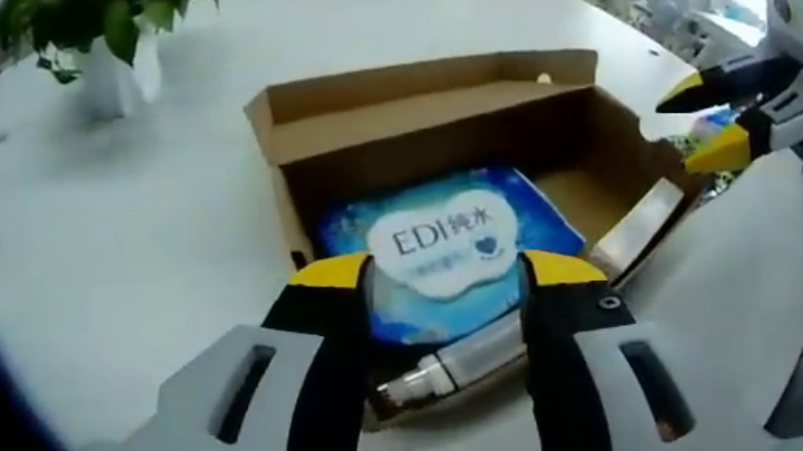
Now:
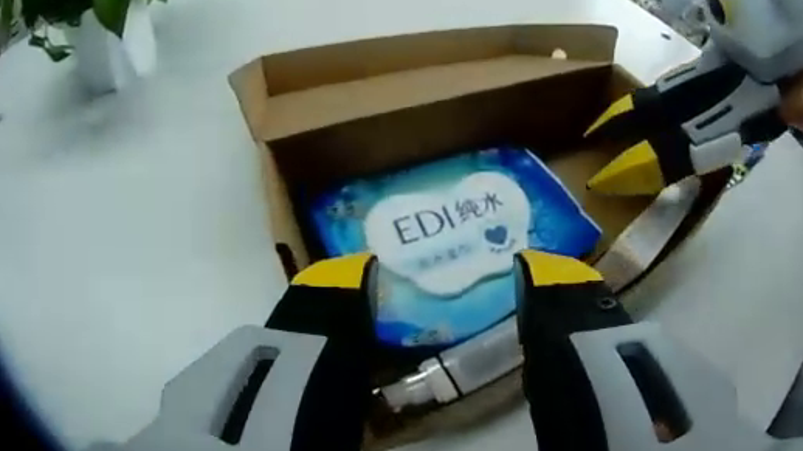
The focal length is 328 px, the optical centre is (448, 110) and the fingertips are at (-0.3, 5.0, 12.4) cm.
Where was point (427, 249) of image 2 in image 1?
[423, 258]
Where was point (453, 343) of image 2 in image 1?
[448, 341]
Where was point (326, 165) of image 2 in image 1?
[331, 185]
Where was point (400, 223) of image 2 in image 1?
[399, 237]
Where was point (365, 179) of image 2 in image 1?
[367, 198]
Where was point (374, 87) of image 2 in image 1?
[374, 114]
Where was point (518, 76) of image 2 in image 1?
[506, 101]
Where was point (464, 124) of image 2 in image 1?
[457, 146]
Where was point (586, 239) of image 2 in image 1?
[571, 247]
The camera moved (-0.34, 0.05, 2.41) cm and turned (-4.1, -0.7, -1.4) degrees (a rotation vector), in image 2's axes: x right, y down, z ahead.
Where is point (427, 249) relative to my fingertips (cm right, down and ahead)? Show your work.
In image 1: (423, 258)
Lens distortion: too large to triangulate
Depth ~ 17.7 cm
Right of the camera ~ -1.3 cm
Down from the camera ~ 8.0 cm
From the fingertips = (right, down, depth) - fingertips = (-1.3, 8.0, 17.7) - (-0.3, 5.0, 12.4) = (-1.0, 3.0, 5.3) cm
Would closing now pinch that exact spot? no
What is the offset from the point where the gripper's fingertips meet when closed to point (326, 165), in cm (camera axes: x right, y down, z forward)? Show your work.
In image 1: (331, 185)
Lens distortion: too large to triangulate
Depth ~ 18.0 cm
Right of the camera ~ -7.2 cm
Down from the camera ~ 3.2 cm
From the fingertips = (right, down, depth) - fingertips = (-7.2, 3.2, 18.0) - (-0.3, 5.0, 12.4) = (-6.9, -1.8, 5.6) cm
Would closing now pinch that exact spot? no
